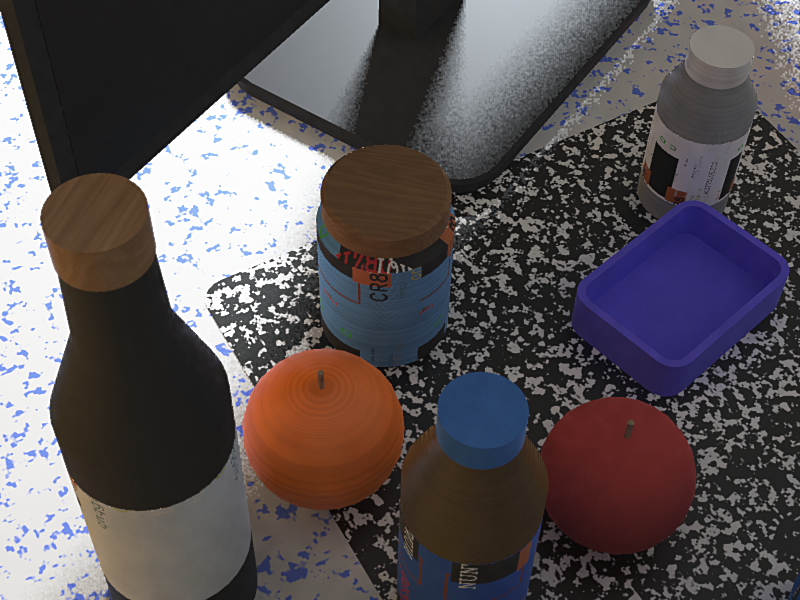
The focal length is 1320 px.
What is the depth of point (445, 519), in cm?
44.9
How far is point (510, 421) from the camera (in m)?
0.43
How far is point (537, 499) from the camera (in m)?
0.46
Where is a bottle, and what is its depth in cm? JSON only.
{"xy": [142, 408], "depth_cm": 41.1}
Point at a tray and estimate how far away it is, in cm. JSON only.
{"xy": [678, 297], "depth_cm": 64.5}
